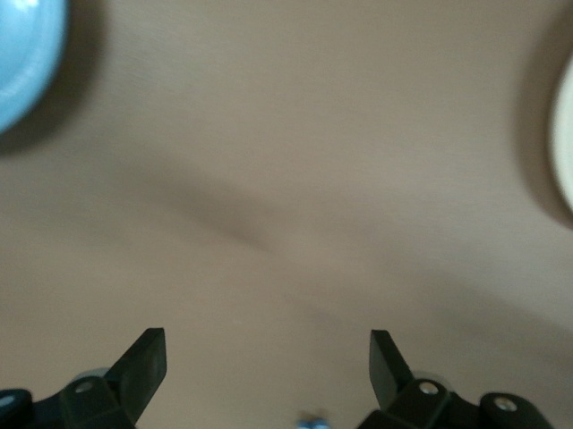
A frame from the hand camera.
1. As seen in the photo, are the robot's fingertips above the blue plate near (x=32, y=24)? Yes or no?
No
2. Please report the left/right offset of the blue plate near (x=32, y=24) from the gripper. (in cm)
Left 15.1 cm
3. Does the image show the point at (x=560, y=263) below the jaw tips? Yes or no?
No
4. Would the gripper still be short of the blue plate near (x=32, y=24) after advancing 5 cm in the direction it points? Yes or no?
Yes
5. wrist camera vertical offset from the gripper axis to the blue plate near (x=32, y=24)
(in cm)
Up 17.9 cm
